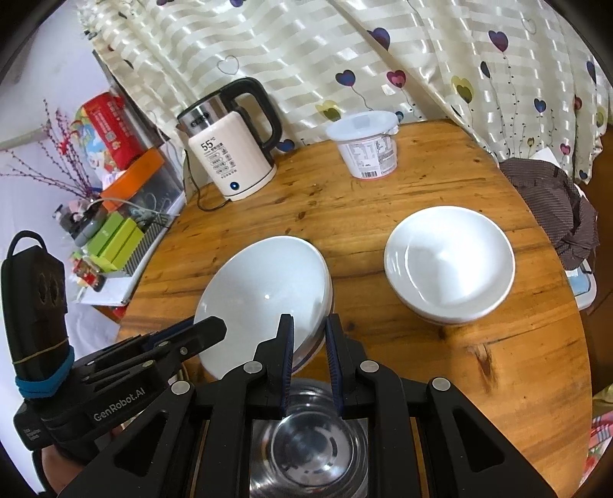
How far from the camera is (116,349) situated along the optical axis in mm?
126

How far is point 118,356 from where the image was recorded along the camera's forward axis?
0.125 m

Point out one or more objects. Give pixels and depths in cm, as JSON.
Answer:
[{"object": "steel bowl", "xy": [310, 441], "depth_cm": 16.0}]

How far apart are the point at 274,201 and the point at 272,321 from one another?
299 mm

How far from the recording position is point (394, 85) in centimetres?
42.5

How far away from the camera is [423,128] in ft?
1.372

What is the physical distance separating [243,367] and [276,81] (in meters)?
0.578

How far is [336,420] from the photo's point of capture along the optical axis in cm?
16.1

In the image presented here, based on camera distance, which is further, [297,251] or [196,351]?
[297,251]

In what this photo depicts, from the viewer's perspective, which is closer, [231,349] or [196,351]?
[196,351]

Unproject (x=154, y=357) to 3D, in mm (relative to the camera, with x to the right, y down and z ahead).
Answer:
(-86, 56, 105)

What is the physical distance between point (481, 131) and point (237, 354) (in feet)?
2.292

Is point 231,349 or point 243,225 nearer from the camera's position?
point 231,349

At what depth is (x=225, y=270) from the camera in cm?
18.6

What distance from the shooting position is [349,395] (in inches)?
2.67

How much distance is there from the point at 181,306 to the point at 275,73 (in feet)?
1.769

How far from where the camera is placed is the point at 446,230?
188 millimetres

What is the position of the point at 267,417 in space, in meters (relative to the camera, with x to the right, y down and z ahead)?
(-0.013, 0.052, 0.065)
